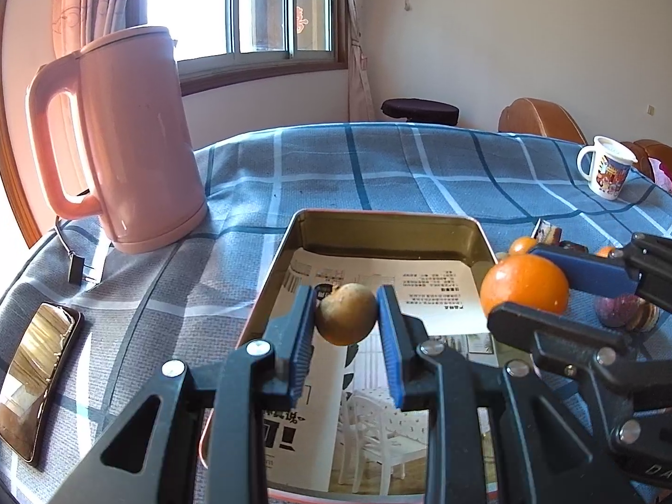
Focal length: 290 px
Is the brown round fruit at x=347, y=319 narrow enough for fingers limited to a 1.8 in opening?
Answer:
Yes.
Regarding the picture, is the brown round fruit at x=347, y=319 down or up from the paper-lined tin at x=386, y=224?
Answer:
Down.
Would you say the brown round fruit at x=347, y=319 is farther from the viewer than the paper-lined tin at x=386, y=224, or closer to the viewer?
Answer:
Closer.
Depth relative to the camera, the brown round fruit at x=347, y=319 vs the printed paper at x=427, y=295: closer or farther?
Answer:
Closer.
